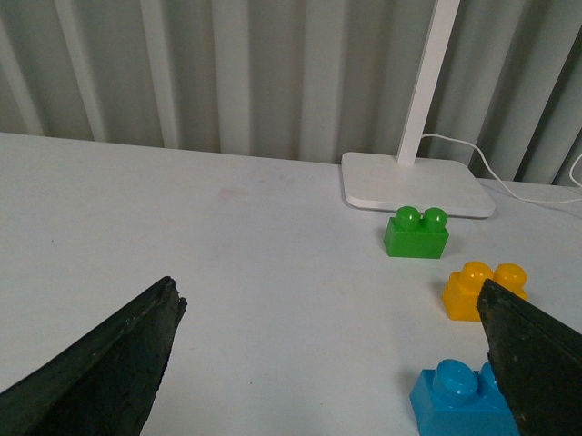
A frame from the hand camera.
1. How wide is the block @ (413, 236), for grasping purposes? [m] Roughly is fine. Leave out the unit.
0.07
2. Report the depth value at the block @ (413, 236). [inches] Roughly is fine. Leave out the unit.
17
